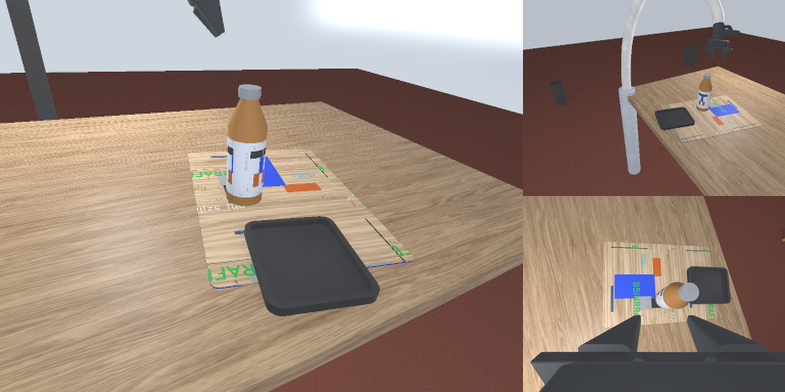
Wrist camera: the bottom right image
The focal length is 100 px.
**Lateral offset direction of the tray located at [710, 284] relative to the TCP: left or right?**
Right, that's it.

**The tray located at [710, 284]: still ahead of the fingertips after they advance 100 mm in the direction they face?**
yes

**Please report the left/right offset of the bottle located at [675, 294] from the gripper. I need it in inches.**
Roughly 1 in right.

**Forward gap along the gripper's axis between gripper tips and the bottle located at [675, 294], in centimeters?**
About 9 cm, forward only.

